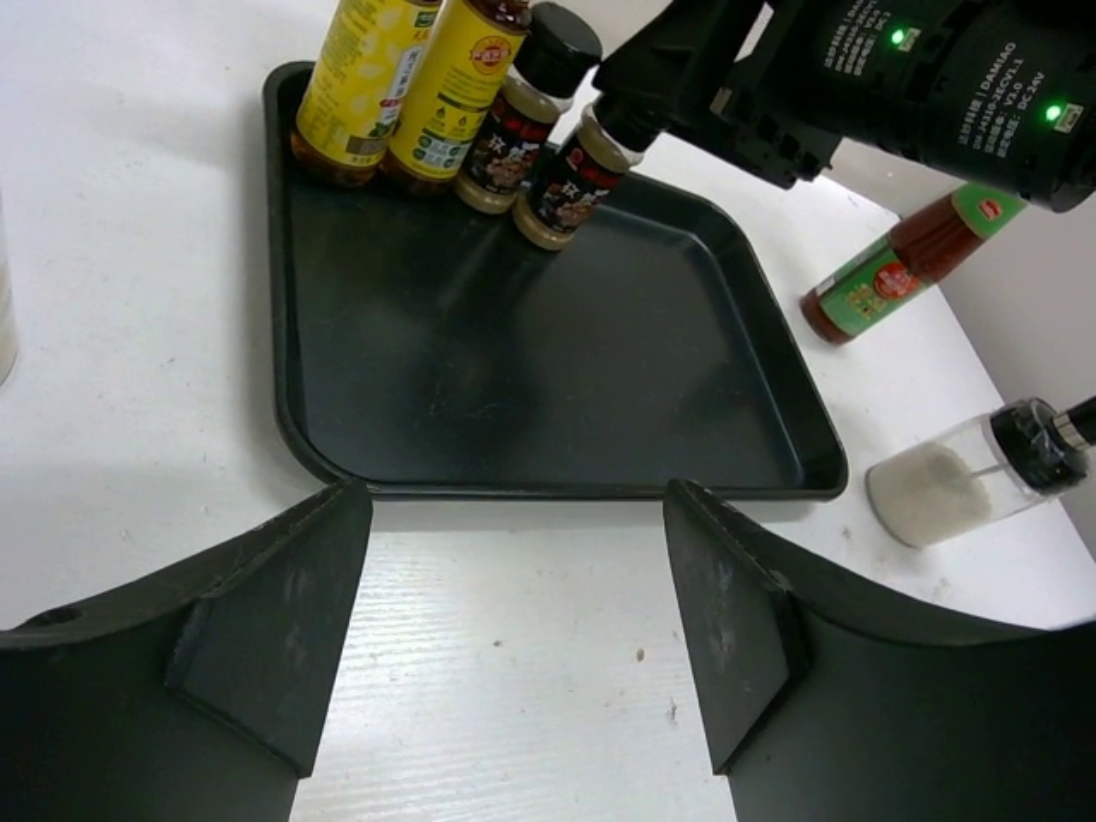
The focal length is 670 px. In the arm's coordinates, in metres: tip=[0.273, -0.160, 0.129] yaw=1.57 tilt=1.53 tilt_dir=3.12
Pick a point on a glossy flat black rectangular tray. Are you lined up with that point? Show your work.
Glossy flat black rectangular tray: at (514, 377)
Going straight down, the gripper lands at: (344, 642)
Offset right in the image ≈ 0.060 m
Offset up in the image ≈ 0.141 m
Image right, in the arm's axes = (cos(yaw), sin(yaw)) = (cos(1.57), sin(1.57)) = (0.001, 1.000)
Image up, in the arm's axes = (-sin(yaw), cos(yaw)) = (-1.000, 0.001)
Move = offset right × image right + offset up × image up = 0.060 × (0.001, 1.000) + 0.141 × (-1.000, 0.001) = (-0.141, 0.060) m
Target = tip + move = (0.273, -0.160) + (-0.141, 0.060) = (0.132, -0.100) m
Distance to move = √((-0.141)² + 0.060²) = 0.153 m
Lined up (within 0.02 m)? 0.153 ≥ 0.02, so no
